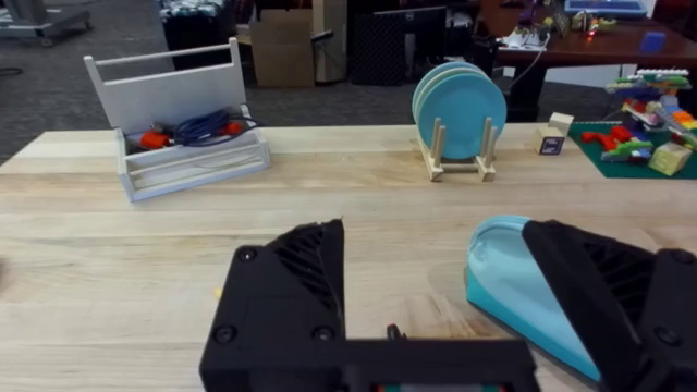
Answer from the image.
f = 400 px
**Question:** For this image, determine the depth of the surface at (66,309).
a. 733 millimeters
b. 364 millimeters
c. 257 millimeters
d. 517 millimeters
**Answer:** b

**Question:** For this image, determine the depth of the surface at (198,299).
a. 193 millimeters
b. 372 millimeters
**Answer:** b

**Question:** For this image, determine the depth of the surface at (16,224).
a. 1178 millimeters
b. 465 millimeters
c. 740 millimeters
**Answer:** b

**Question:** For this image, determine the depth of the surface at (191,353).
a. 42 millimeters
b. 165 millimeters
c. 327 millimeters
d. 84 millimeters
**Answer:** c

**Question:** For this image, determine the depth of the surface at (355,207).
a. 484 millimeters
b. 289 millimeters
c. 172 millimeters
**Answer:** a

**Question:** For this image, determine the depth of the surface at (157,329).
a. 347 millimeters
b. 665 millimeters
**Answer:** a

